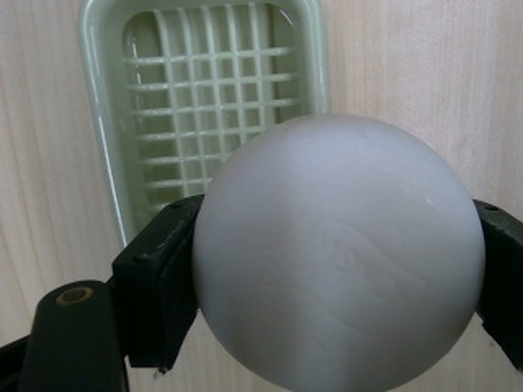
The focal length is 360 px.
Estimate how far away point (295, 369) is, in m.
0.074
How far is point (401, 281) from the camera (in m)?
0.070
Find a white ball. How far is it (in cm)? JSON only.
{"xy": [337, 252], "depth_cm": 6.9}
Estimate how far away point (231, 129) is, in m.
0.145
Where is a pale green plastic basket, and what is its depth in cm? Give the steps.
Pixel: (205, 90)
Edge pixels: (99, 122), (326, 86)
Apparent size = √((326 - 99)² + (122 - 86)²) = 230 px
Real size ≈ 8.3 cm
Depth = focal length · real size / apparent size = 360 · 8.3 / 230 = 13.0 cm
